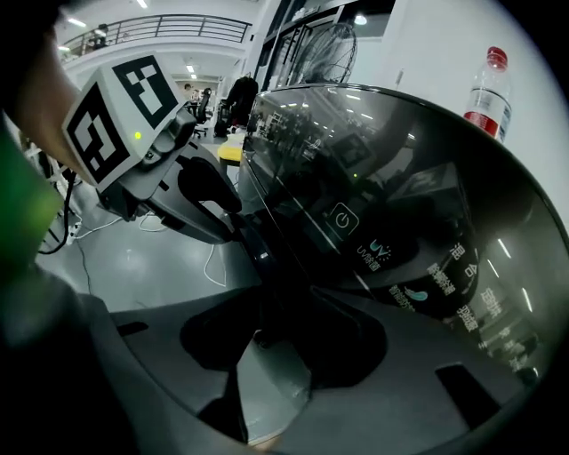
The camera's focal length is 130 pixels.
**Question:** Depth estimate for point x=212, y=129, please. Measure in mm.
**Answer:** Approx. 3376 mm

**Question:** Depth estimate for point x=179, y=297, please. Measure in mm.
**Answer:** Approx. 576 mm

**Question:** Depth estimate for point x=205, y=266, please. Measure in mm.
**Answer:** Approx. 744 mm

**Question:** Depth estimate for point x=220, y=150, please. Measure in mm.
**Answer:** Approx. 755 mm

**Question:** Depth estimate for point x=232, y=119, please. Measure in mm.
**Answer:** Approx. 2279 mm

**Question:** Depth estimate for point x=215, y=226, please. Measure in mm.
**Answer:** Approx. 140 mm

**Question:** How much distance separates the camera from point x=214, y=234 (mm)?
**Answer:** Approx. 136 mm

